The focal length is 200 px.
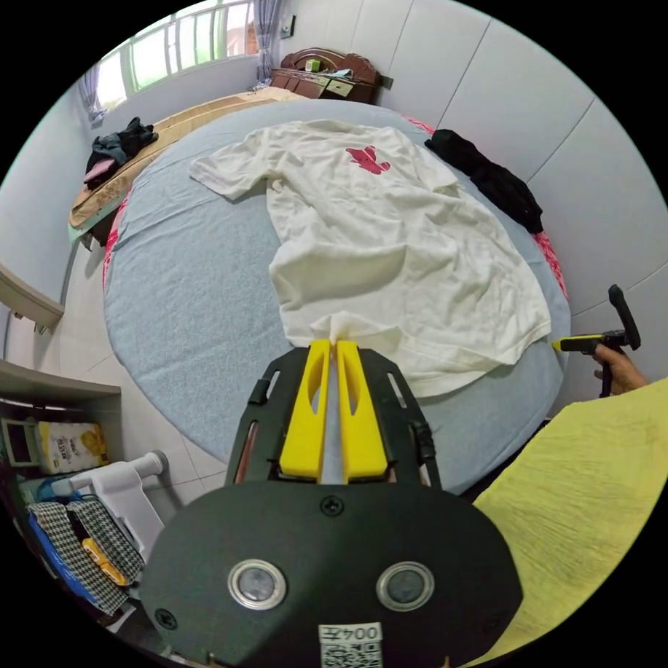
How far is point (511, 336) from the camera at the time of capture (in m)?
0.301

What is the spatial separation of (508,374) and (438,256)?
23.6 centimetres

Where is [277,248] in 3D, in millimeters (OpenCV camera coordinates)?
(-83, -127, 283)

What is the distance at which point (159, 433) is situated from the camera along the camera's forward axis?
2.853 ft

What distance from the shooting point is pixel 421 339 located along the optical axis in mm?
269

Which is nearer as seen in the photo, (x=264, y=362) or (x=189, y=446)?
(x=264, y=362)

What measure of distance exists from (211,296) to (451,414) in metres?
0.367

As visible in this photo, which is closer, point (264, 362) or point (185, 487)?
point (264, 362)

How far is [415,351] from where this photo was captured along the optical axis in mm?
262

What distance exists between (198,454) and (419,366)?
125.9 centimetres

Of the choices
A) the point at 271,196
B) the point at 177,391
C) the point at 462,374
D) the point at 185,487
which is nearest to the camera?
the point at 177,391

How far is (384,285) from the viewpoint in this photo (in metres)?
0.286

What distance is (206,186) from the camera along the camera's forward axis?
1.025 feet

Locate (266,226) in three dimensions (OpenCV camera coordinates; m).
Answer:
(-0.107, -0.173, 0.295)

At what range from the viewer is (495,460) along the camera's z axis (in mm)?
231

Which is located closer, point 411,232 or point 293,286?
point 293,286

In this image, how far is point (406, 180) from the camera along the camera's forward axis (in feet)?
1.265

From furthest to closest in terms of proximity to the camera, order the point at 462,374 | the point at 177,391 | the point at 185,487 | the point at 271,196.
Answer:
the point at 185,487, the point at 271,196, the point at 462,374, the point at 177,391

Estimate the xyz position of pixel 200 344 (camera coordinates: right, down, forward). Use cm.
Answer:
(-16.9, 1.1, 22.8)

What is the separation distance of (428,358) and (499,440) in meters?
0.199

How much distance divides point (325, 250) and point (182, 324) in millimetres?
211

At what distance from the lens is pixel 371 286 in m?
0.281

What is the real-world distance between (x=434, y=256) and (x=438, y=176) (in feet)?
1.064
